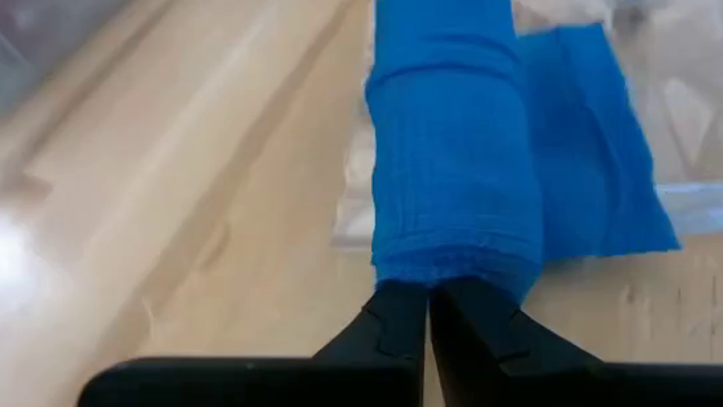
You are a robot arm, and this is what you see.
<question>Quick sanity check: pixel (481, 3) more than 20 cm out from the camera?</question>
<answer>no</answer>
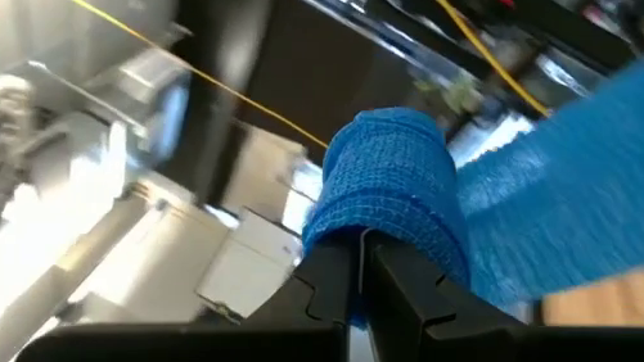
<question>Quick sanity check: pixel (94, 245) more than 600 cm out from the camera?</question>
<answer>no</answer>
